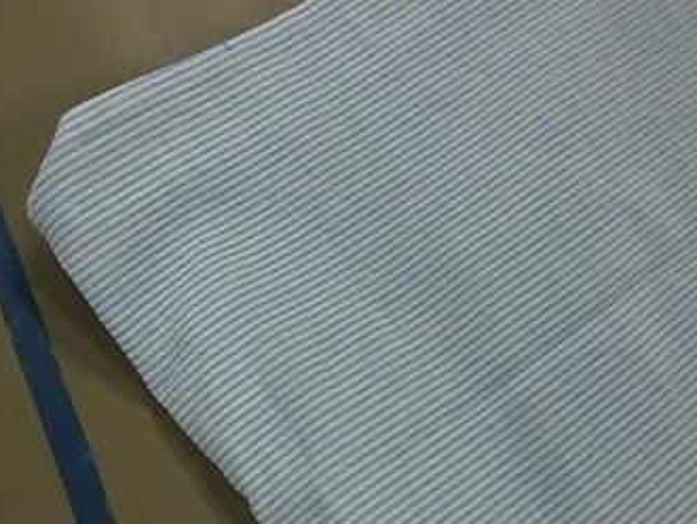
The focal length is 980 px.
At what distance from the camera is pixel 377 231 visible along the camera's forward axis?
0.297 m

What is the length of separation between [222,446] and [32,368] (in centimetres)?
5.8

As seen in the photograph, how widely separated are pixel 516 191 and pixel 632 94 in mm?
65

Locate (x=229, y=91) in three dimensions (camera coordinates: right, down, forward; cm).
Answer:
(-3.5, -5.0, 29.4)

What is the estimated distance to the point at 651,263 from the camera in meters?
0.320

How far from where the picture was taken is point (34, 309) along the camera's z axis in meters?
0.274

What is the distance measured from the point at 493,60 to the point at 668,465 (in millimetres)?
139

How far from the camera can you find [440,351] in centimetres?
28.3

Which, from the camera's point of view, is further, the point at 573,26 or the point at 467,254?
the point at 573,26

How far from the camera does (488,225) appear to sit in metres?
0.305

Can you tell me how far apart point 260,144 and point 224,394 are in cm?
7.7

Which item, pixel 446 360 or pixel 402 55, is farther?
pixel 402 55

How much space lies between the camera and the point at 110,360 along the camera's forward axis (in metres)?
0.274

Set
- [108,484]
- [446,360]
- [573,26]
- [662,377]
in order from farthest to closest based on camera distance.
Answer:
[573,26]
[662,377]
[446,360]
[108,484]

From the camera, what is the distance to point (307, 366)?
269mm

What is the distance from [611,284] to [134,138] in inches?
5.98

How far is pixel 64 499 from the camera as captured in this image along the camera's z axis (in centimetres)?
25.7

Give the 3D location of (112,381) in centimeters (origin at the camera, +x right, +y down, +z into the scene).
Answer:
(-6.6, 3.3, 27.2)

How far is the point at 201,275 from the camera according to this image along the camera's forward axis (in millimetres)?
274

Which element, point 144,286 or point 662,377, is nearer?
point 144,286

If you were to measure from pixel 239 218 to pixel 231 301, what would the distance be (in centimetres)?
2.8

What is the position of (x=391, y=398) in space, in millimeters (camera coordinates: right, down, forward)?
(12, 38, 272)

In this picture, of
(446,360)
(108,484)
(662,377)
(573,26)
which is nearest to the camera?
(108,484)
